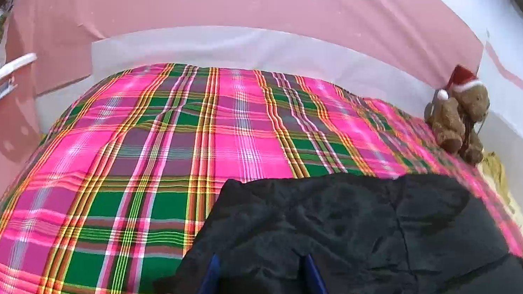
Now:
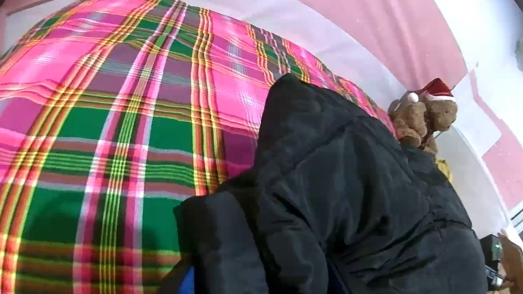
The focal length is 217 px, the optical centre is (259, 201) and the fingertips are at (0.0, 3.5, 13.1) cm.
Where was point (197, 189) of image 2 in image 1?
[185, 248]
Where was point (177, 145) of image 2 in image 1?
[173, 215]
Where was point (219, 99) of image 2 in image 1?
[218, 163]
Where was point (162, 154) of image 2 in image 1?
[161, 224]
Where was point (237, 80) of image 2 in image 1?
[240, 138]
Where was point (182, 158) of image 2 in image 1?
[176, 225]
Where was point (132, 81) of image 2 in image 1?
[142, 163]
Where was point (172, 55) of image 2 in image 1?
[178, 129]
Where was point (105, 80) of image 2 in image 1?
[121, 164]
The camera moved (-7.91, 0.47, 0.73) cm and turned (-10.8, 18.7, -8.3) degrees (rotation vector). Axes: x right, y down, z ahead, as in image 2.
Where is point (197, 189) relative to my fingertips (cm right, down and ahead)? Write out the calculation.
Match in image 1: (185, 248)
Lens distortion: small
Without the rotation = (185, 248) rotated by (10.8, -18.7, 8.3) degrees = (91, 192)
Parallax in x = 91 - 197 = -106 px
Pixels from centre = 91 - 259 = -168 px
Depth = (focal length × move right - pixels from centre × move ahead) / parallax = (217 × (-7.91) - (-168) × 0.73) / (-106) = (-1716.47 - (-122.64)) / (-106) = -1593.83 / (-106) = 15.0 cm
Right of the camera = (x - centre x) × depth / focal length = (197 - 259) × 15.0 / 217 = -4.3 cm
Down from the camera = (y - centre y) × depth / focal length = (189 - 201) × 15.0 / 217 = -0.8 cm
Offset = (right, down, depth) - fingertips = (-4.3, -0.8, 15.0) - (0.0, 3.5, 13.1) = (-4.3, -4.3, 1.9) cm
Between the fingers? no
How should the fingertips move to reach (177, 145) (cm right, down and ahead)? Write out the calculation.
Match in image 1: (173, 215)
Lens distortion: small
Without the rotation = (173, 215) rotated by (10.8, -18.7, 8.3) degrees = (75, 151)
Parallax in x = 75 - 177 = -102 px
Pixels from centre = 75 - 259 = -184 px
Depth = (focal length × move right - pixels from centre × move ahead) / parallax = (217 × (-7.91) - (-184) × 0.73) / (-102) = (-1716.47 - (-134.32)) / (-102) = -1582.15 / (-102) = 15.5 cm
Right of the camera ≈ -6.4 cm
Down from the camera ≈ -4.4 cm
Offset = (right, down, depth) - fingertips = (-6.4, -4.4, 15.5) - (0.0, 3.5, 13.1) = (-6.4, -7.9, 2.4) cm
Between the fingers? no
